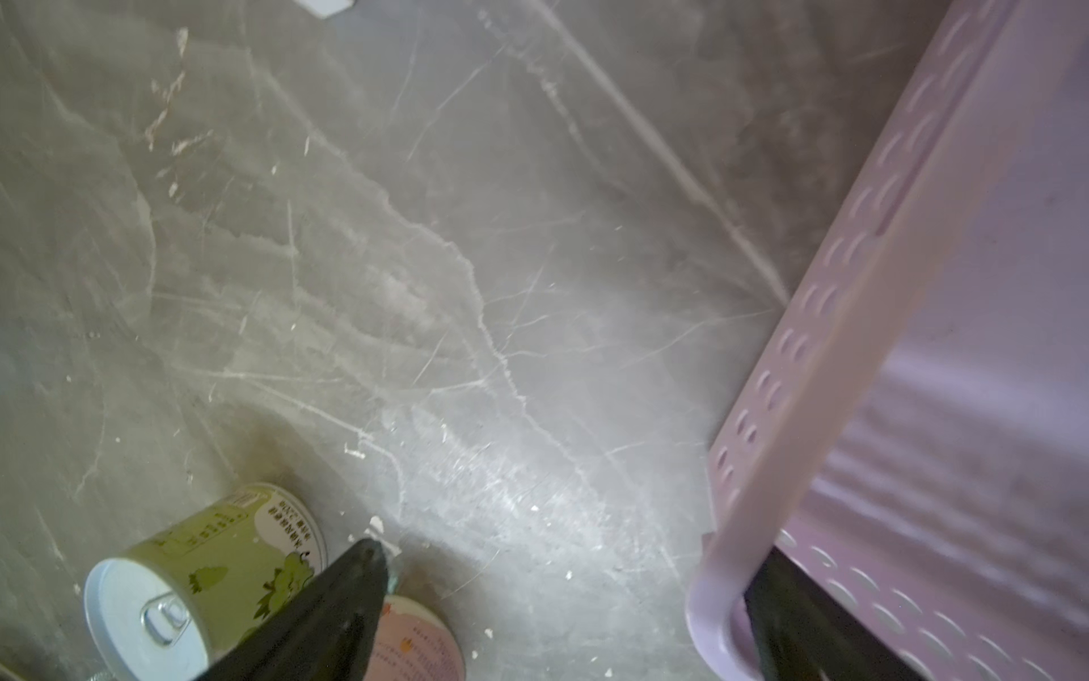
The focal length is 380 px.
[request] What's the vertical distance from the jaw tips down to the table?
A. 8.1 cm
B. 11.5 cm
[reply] A
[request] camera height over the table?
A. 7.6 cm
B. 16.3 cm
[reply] B
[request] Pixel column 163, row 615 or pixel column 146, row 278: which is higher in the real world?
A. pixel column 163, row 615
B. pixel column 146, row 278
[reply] A
